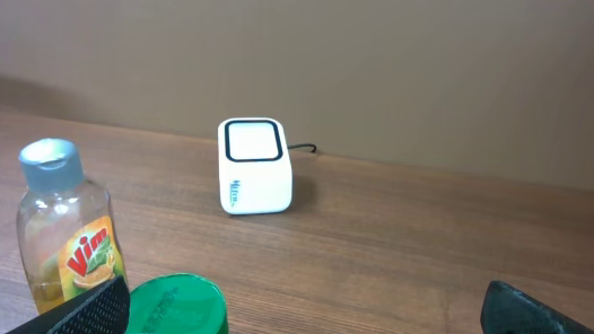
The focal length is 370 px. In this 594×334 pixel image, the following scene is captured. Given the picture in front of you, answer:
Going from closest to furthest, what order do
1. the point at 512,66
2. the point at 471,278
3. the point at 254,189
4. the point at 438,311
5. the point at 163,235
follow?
the point at 438,311, the point at 471,278, the point at 163,235, the point at 254,189, the point at 512,66

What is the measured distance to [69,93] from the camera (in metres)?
0.715

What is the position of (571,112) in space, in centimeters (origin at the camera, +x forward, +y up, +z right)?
(52.5, 8.1, 40.6)

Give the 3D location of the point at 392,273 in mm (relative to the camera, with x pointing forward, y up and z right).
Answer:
(376, -110, 99)

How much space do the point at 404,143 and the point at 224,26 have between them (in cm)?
35.2

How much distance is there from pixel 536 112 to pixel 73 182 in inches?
23.33

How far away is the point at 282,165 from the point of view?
0.456 metres

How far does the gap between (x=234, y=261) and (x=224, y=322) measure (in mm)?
168

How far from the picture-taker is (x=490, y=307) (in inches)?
3.57

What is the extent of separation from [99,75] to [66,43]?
8.0 cm

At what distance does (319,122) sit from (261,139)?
16.6cm

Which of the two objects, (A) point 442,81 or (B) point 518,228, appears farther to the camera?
(A) point 442,81

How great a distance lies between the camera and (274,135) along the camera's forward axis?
1.615 ft

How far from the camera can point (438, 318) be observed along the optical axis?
1.068 feet

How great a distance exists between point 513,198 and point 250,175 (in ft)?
1.274

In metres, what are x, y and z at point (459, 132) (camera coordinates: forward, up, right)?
(0.576, 0.055, 0.259)

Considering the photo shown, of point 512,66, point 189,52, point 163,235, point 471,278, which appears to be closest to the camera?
point 471,278

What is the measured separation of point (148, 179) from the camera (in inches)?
20.91

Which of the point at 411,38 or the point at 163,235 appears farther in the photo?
the point at 411,38

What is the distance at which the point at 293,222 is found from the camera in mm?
450

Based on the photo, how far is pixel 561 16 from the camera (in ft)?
1.570

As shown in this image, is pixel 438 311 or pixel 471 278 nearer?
pixel 438 311

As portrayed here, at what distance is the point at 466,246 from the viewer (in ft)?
1.388
